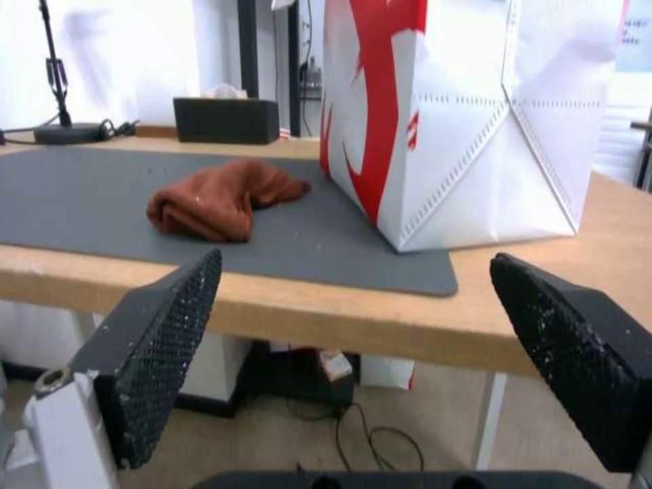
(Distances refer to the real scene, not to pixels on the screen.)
Straight-line distance, the spot at pixel (x=241, y=172) to the spot at pixel (x=161, y=118): 64 centimetres.
The distance between the lens and the spot at pixel (x=274, y=392) is 118 centimetres.
Between the spot at pixel (x=241, y=172) and the spot at pixel (x=161, y=118), the one that comes first in depth is the spot at pixel (x=241, y=172).
